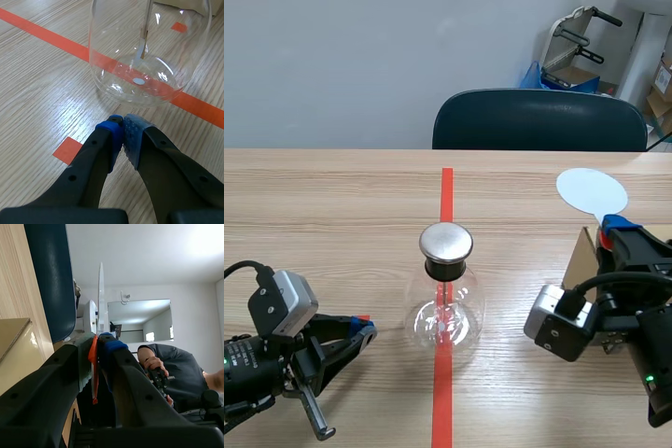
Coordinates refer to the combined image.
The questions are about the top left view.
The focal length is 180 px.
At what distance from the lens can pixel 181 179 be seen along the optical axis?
6.9 centimetres

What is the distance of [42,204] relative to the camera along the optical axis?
5.5 cm

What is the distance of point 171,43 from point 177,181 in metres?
0.194

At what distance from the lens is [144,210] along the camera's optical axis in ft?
0.397

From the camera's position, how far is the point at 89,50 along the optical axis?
212 mm

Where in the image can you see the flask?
(144, 56)

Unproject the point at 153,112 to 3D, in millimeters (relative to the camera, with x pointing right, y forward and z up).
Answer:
(37, 166, -1)

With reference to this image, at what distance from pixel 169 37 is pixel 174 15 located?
56 millimetres

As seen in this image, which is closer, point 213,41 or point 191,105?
point 191,105

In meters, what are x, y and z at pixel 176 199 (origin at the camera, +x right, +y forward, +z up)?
(0.026, 0.073, -0.035)

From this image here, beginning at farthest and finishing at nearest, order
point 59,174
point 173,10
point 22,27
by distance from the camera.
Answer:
1. point 173,10
2. point 22,27
3. point 59,174

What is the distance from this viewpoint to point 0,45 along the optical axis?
224 mm

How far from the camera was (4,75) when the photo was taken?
0.639 ft

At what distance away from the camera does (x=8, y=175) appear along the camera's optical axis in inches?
5.30

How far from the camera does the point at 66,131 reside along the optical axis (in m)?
0.156

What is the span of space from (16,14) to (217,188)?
1.044ft

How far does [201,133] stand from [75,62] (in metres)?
0.147

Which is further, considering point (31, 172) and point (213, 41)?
point (213, 41)
